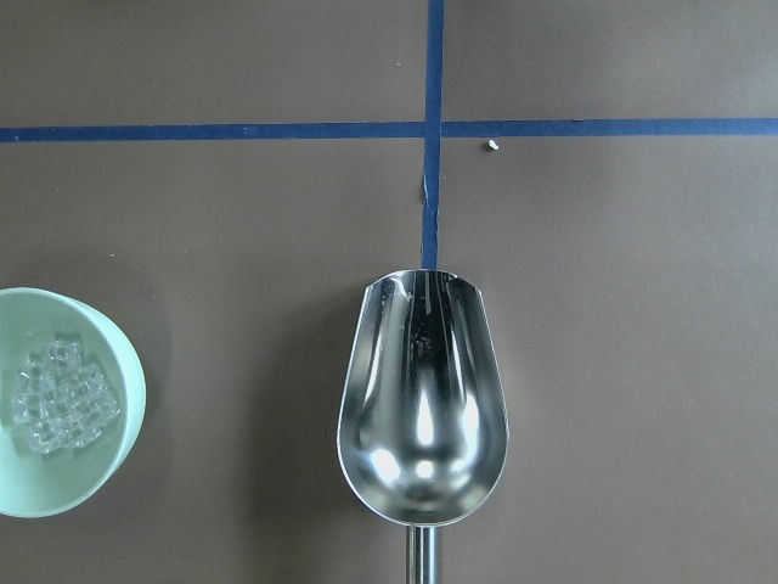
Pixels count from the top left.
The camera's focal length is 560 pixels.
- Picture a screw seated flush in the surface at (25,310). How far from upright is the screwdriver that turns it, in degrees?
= 46
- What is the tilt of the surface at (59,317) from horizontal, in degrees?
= 15
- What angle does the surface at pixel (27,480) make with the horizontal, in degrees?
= 36
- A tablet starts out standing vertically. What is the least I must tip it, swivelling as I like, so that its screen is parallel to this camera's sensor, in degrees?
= 84
